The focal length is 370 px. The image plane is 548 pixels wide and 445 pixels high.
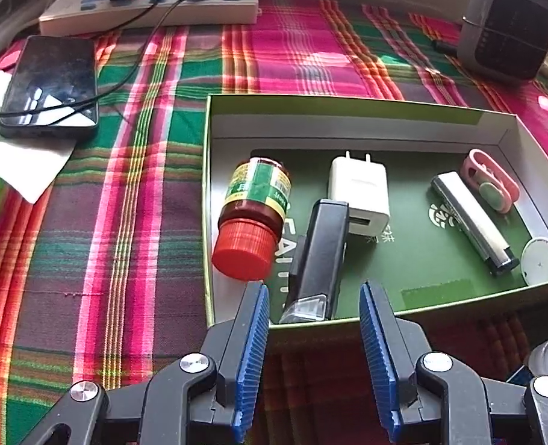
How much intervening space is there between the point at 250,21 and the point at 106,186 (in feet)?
0.855

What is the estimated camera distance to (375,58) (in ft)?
1.105

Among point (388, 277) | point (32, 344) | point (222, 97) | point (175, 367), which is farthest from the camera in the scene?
point (222, 97)

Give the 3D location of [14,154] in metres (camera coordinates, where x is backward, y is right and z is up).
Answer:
(-0.184, -0.160, 0.037)

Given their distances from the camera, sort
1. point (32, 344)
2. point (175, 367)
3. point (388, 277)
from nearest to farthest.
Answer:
point (175, 367)
point (32, 344)
point (388, 277)

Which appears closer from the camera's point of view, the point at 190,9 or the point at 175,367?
the point at 175,367

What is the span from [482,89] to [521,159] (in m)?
0.139

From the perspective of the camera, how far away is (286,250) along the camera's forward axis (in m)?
0.190

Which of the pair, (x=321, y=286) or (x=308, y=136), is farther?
(x=308, y=136)

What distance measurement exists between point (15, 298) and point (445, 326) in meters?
0.220

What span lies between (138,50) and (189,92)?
4.02 inches

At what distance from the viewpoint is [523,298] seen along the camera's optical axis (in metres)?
0.159

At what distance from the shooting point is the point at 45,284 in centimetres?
16.4

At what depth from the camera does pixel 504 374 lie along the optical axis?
6.10 inches

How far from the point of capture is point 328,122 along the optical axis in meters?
0.235

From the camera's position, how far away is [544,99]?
367mm

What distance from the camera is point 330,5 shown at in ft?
1.425

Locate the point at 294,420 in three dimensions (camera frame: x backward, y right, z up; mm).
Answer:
(-141, 7, -84)

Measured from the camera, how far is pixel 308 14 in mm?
403

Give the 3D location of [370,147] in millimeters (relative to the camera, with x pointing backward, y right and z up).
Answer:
(-247, 66, 51)

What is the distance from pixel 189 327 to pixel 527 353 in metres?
0.179

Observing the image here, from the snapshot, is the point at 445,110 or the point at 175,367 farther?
the point at 445,110

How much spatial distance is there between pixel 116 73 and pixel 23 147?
4.81 inches
